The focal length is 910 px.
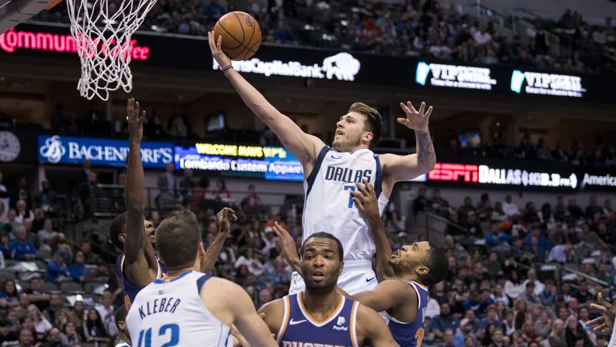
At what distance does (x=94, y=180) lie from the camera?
62.9 ft

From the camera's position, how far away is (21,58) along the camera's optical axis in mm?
23016

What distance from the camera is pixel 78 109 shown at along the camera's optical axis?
2581 centimetres

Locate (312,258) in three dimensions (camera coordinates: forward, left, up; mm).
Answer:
(4973, -23, -463)

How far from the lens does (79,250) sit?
1669cm

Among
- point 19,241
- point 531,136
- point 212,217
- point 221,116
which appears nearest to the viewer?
point 19,241

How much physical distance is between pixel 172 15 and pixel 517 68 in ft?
32.8

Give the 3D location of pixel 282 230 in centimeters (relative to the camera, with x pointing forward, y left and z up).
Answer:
(518, 15, -32)

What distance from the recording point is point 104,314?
45.5 feet

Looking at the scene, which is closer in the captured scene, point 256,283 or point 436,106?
point 256,283

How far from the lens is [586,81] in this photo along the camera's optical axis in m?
26.9

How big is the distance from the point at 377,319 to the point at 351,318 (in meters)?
0.15

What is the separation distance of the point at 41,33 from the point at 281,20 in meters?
6.42

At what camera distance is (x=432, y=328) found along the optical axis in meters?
16.0

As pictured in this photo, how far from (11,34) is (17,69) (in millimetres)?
3590

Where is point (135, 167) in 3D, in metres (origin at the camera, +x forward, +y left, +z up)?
(5.54, 1.04, 0.03)

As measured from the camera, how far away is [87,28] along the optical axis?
8859mm

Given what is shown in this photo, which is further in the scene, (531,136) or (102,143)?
(531,136)

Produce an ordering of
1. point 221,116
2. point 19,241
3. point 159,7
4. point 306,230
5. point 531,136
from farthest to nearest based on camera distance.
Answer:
point 531,136, point 221,116, point 159,7, point 19,241, point 306,230

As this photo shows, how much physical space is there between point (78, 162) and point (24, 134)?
4.64ft

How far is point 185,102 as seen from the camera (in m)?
28.7

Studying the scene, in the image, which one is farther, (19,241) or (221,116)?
(221,116)

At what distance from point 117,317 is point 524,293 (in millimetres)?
13040
